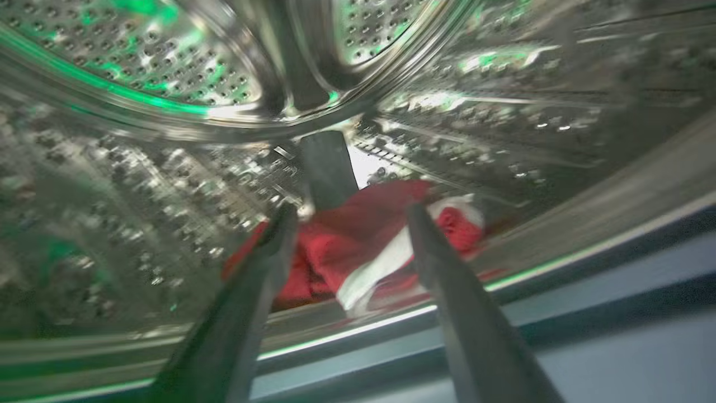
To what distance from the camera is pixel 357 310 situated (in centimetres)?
16.9

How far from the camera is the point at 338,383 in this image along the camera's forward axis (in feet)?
0.55

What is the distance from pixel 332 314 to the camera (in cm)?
17.5

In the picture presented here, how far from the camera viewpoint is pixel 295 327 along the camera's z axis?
0.17m

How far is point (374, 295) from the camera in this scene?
0.17 metres

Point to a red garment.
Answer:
[358, 240]

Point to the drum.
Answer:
(168,72)

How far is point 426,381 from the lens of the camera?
0.529ft

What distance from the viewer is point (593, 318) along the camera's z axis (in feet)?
0.39

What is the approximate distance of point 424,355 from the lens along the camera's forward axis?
0.16 meters
